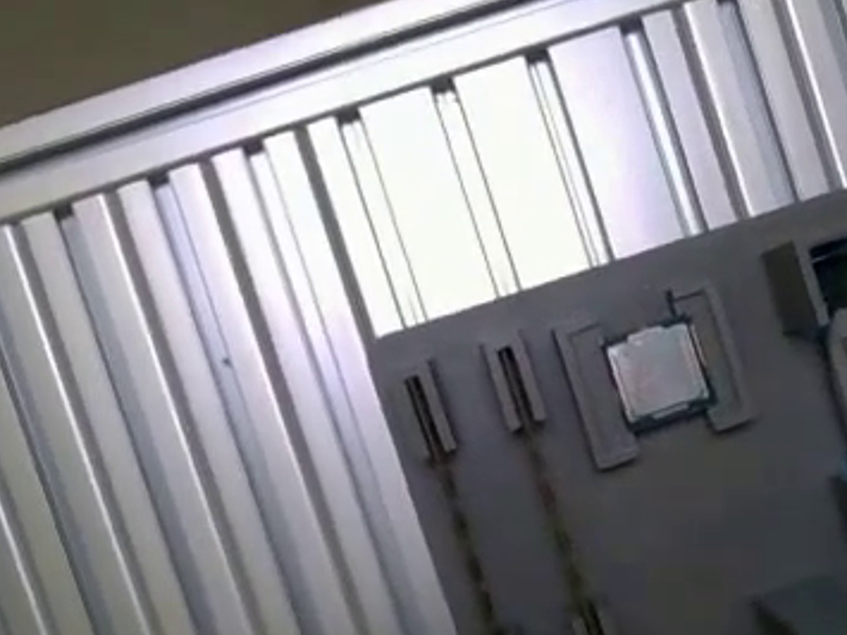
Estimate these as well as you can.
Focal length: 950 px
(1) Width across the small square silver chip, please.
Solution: Close to 3.4 centimetres.
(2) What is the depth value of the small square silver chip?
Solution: Somewhere near 35.9 centimetres.
